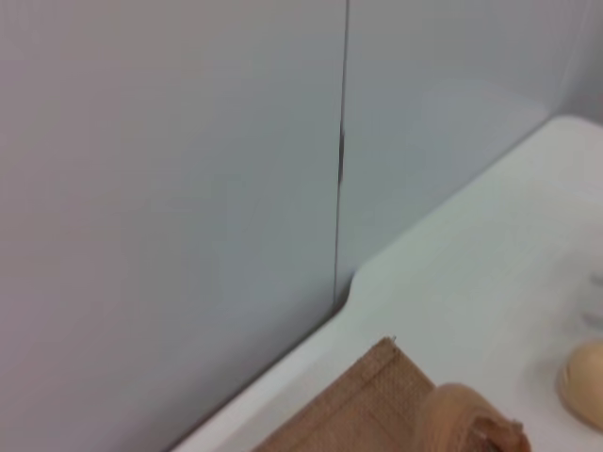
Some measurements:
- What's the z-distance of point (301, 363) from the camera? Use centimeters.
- 42.5 cm
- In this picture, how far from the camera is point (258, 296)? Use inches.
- 16.5 in
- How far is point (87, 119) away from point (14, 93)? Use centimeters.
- 3.3 cm
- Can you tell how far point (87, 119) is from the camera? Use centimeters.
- 25.3 cm
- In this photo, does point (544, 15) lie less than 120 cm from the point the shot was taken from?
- Yes
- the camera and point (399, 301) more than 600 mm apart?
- No
